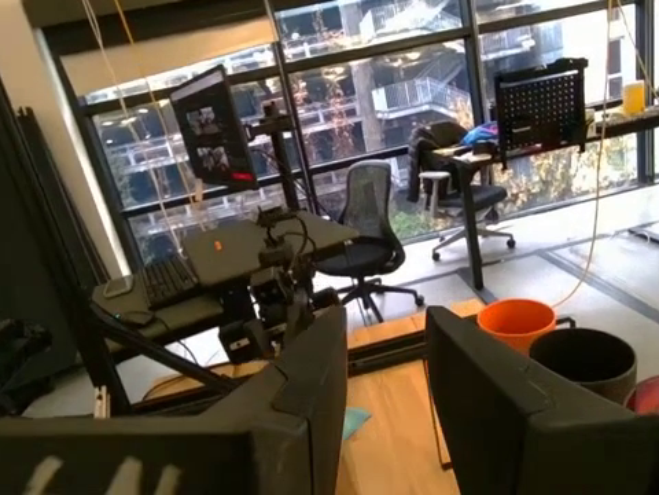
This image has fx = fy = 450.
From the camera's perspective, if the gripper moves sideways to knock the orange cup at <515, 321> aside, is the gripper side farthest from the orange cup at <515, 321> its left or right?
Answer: left
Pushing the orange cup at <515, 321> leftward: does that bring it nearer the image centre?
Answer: yes
